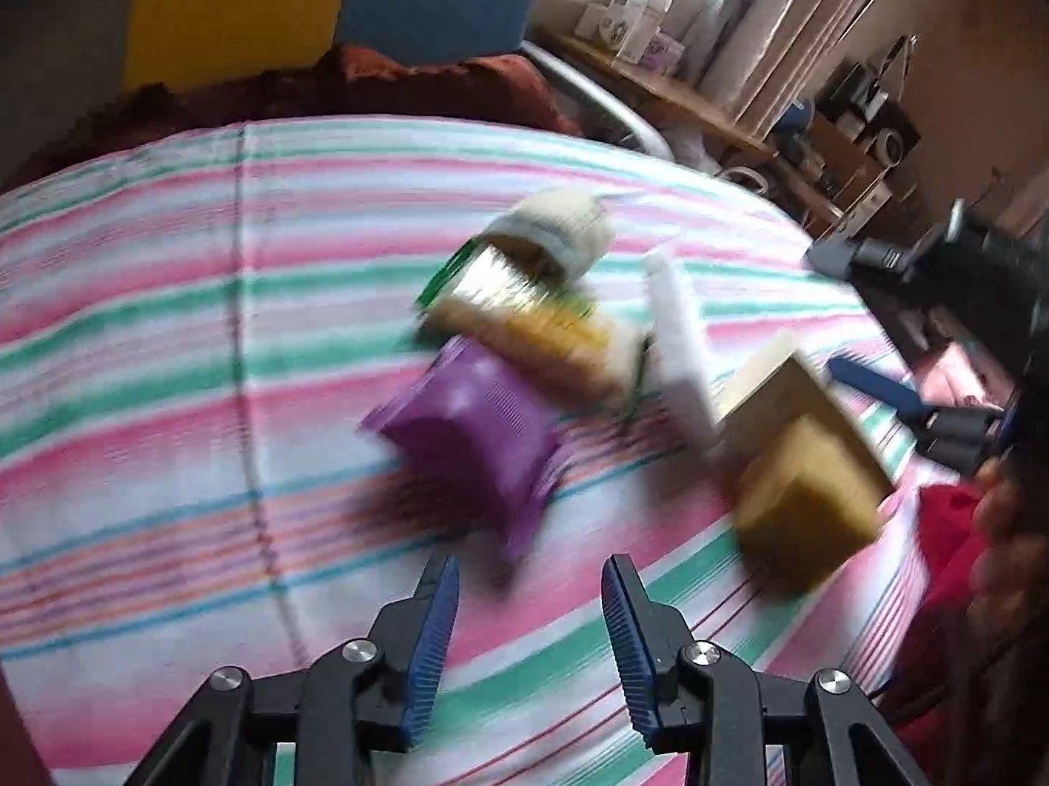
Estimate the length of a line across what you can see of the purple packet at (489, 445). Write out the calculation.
Physical size ≈ 5.9 cm
Edge pixels: (417, 381), (547, 497)
Size in the image = √((547 - 417)² + (497 - 381)²) = 174 px
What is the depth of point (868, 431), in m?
0.321
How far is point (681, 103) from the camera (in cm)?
70.3
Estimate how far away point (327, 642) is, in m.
0.118
